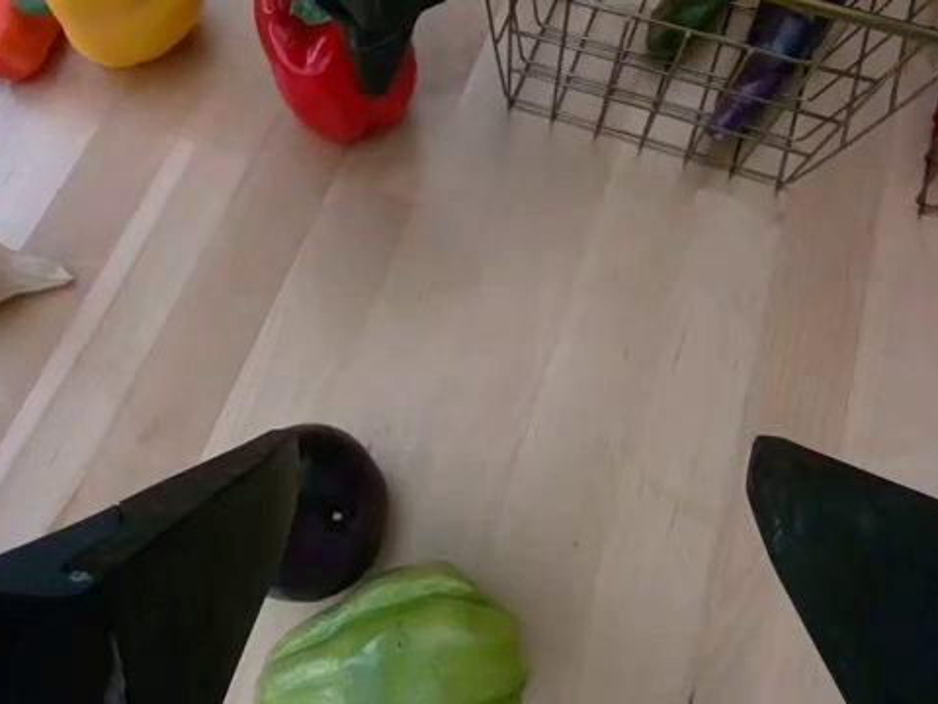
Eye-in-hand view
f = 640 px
Does a forward move of 0.1 m leave the gripper's fingertips short of the green pepper? Answer: No.
Alignment check: must the green pepper move left or right in the picture to be in line with the fixed gripper? Answer: Right.
down or up in the image to bring the gripper closer to the green pepper? Answer: Down.
